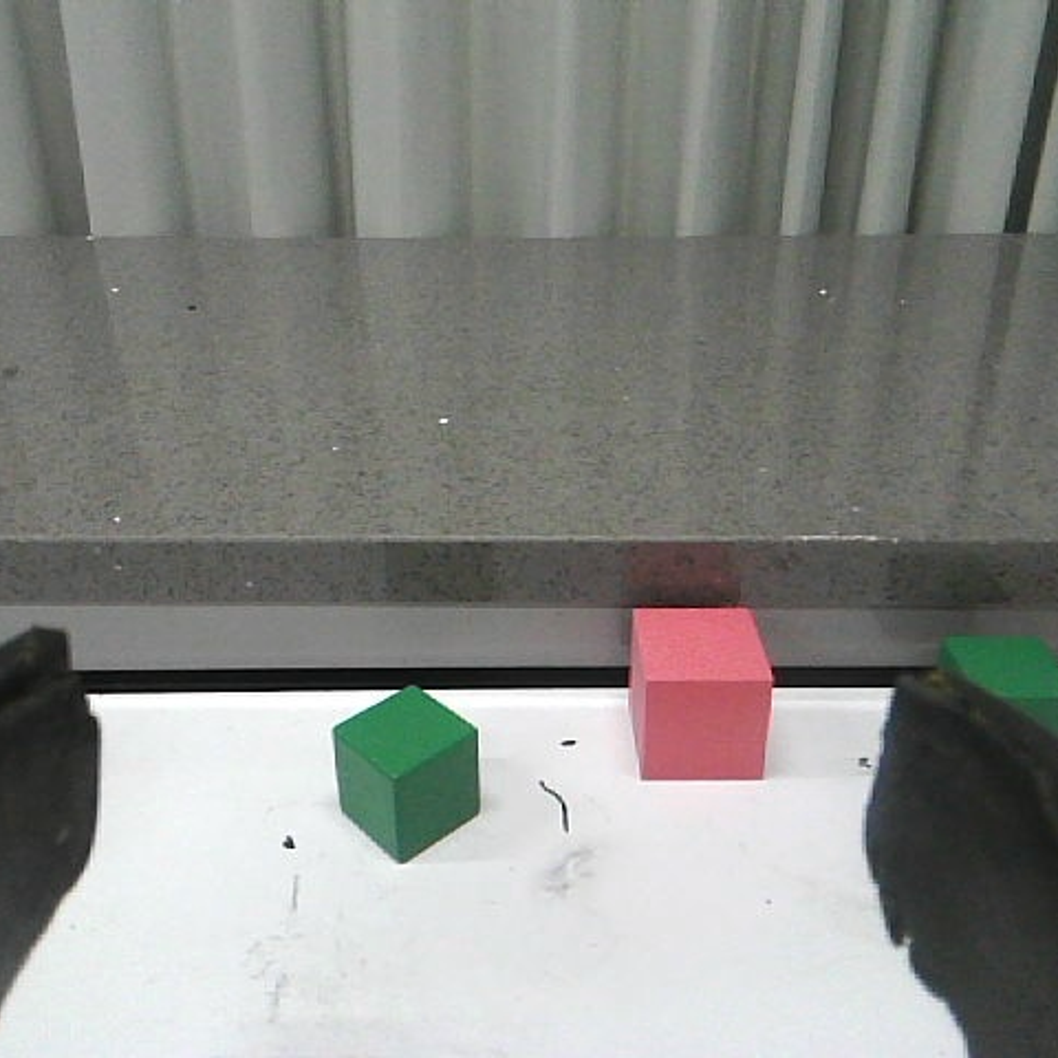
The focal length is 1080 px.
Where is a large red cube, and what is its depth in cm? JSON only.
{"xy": [702, 677], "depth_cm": 49.9}
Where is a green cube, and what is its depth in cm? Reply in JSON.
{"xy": [408, 754], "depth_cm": 47.1}
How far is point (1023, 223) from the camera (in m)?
1.113
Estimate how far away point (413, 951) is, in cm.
43.8
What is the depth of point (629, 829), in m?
0.496
